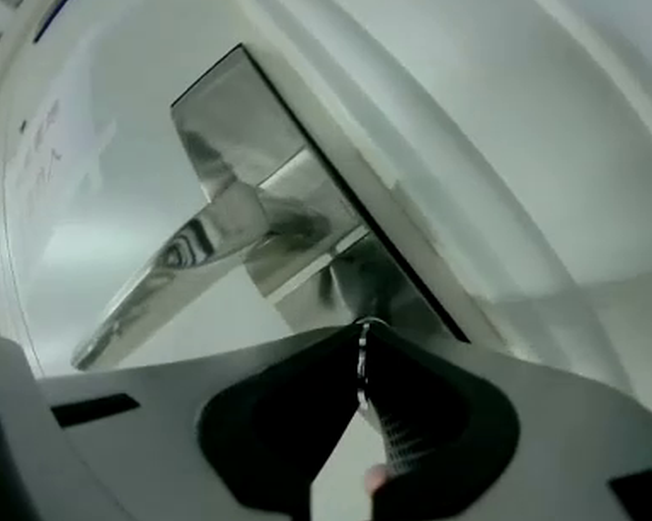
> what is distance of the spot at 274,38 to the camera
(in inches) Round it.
Somewhere near 5 inches.
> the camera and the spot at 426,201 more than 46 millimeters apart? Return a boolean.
true
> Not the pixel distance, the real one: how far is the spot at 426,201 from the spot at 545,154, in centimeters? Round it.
The distance is about 5 centimeters.
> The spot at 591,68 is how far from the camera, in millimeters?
I'd estimate 49 millimeters.
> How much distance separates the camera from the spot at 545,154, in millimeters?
Somewhere near 69 millimeters.
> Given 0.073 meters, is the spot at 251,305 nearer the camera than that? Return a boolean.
false
